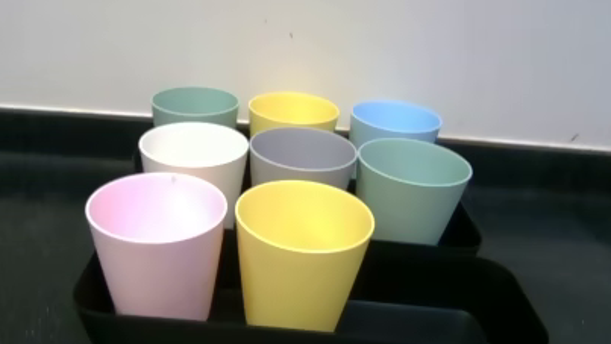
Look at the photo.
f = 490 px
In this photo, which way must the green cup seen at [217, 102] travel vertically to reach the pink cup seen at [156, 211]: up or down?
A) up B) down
B

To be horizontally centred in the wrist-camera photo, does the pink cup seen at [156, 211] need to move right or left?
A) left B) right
B

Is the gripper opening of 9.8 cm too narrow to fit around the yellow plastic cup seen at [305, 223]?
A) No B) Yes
A

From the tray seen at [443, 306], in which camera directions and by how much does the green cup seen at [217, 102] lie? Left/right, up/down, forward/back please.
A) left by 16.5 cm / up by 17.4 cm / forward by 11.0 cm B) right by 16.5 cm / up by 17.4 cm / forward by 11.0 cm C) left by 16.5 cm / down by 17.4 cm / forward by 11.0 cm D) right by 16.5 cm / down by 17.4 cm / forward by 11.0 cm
A

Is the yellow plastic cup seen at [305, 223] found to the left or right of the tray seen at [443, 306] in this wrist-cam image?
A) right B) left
B

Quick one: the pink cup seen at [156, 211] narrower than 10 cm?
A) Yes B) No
A

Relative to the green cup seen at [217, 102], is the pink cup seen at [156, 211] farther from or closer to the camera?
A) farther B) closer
B

